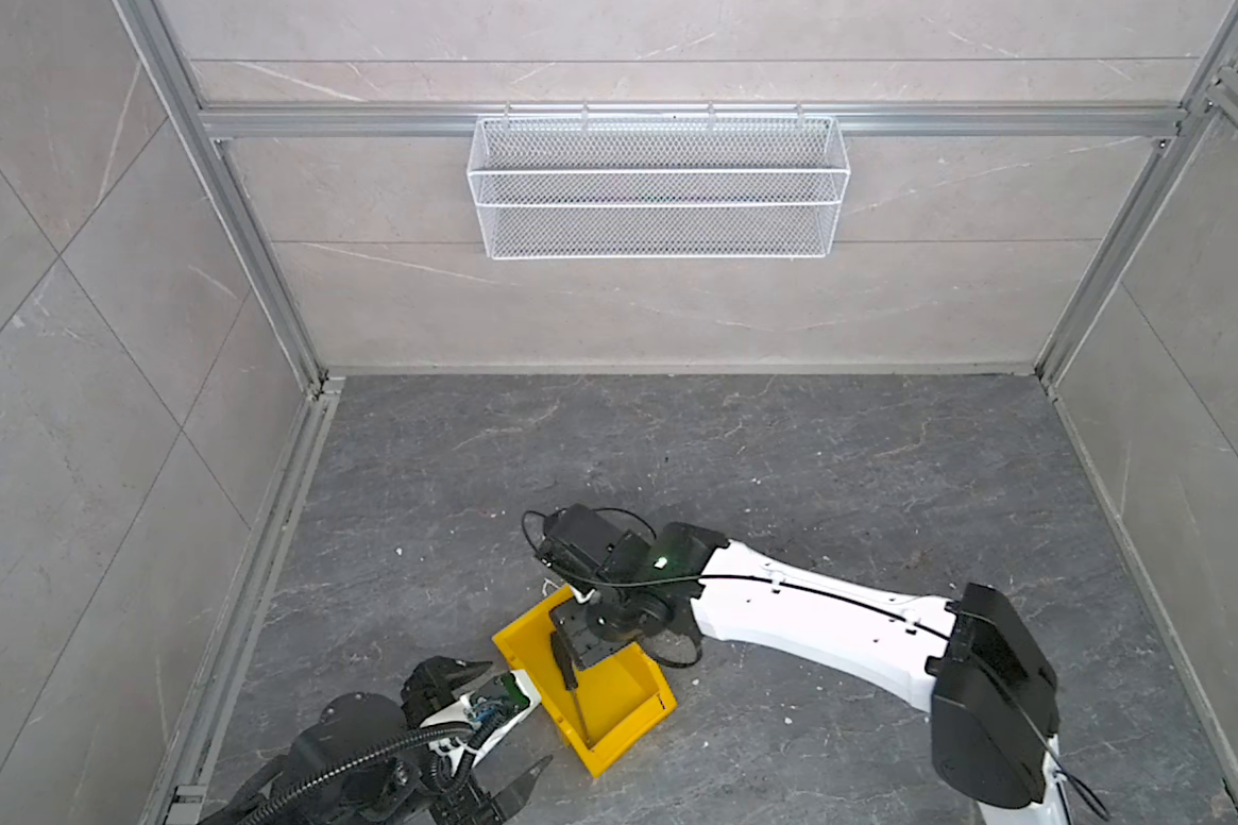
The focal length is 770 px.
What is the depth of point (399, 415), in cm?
118.1
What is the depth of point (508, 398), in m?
1.20
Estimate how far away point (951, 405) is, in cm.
119.9
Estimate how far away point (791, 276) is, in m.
1.13
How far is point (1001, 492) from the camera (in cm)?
109.3
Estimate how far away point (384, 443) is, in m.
1.14
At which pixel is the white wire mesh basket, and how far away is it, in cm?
(779, 181), 92.5 cm
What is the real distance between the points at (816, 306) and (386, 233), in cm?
63.9
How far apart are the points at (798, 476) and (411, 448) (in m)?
0.57
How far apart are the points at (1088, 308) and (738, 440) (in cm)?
55.9
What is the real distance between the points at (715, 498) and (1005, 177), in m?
0.57
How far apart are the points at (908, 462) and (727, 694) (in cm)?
44.7
